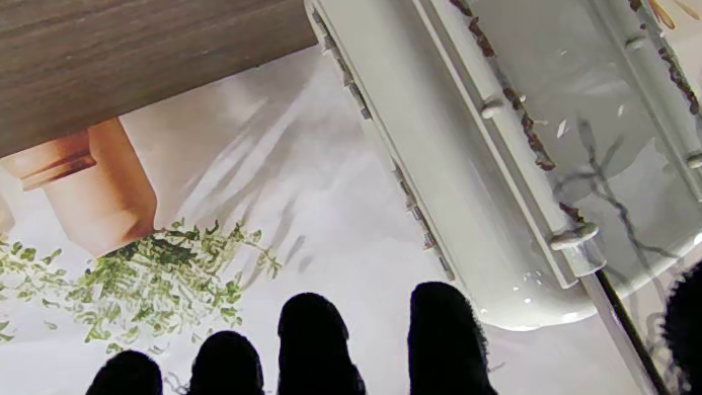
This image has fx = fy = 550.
Q1. Measure the straight-line distance from the spot at (559, 208) to the suitcase @ (517, 91). [meters]
A1. 0.066 m.

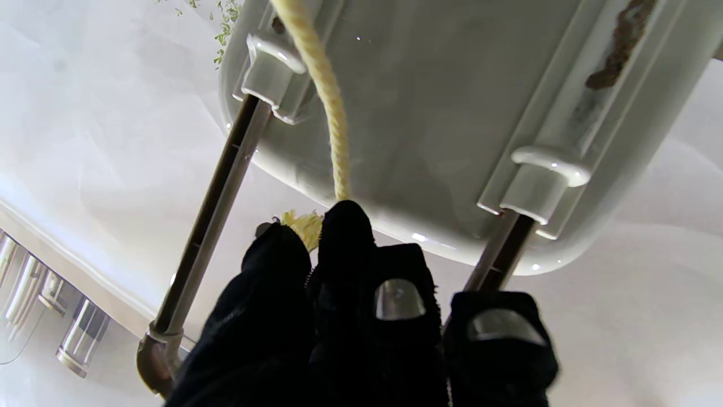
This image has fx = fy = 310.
Q2. Measure the straight-line distance from the handle post @ (217, 186) to the spot at (118, 136). [meters]
A2. 0.429 m.

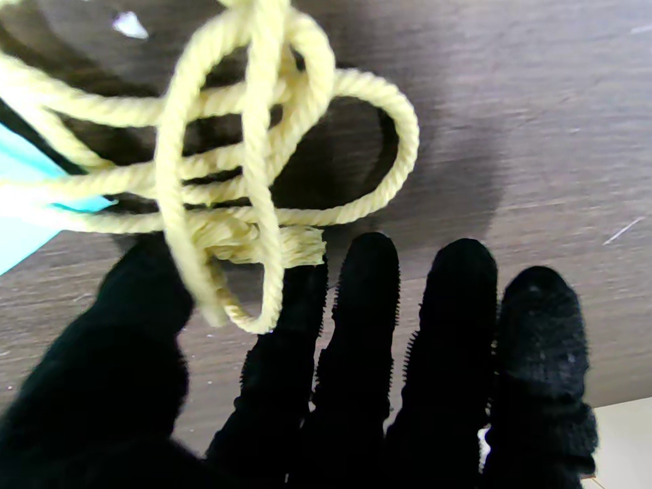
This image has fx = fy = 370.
Q3. Measure the straight-line distance from the spot at (1, 58) to the spot at (271, 36). [meters]
A3. 0.050 m.

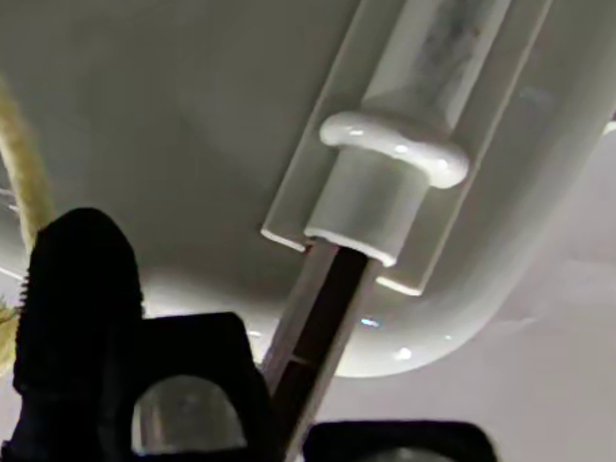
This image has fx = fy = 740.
Q4. Measure the straight-line distance from the spot at (142, 8) to the spot at (356, 262). [meters]
A4. 0.060 m.

